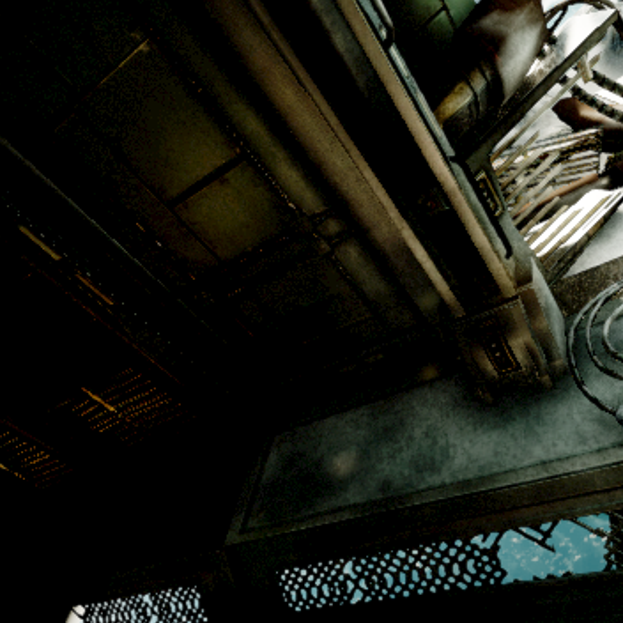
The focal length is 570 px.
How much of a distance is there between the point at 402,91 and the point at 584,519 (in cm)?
331

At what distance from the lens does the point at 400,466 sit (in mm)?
2672

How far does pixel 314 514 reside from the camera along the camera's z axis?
9.29ft

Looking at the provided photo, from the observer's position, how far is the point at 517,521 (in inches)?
84.7

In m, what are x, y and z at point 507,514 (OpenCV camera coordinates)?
(0.82, 0.85, 2.18)

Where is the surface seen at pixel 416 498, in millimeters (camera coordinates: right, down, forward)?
(486, 861, 2458)

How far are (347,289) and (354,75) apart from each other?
43.1 inches

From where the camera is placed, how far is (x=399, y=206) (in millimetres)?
2327

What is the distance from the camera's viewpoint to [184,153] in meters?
2.66

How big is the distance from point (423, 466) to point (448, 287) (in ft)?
2.77

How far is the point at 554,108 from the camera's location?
13.9ft

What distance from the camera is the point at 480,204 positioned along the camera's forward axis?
7.81 feet

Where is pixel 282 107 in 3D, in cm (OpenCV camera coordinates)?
(-9, -76, 239)

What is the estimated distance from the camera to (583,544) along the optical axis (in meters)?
4.04

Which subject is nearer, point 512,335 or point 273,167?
point 512,335

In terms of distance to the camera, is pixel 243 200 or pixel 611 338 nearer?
pixel 611 338

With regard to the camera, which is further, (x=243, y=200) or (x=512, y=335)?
(x=243, y=200)

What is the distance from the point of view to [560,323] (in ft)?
8.45

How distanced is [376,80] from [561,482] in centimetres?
163

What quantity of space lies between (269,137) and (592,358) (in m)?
1.65

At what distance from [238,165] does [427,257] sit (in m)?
0.90
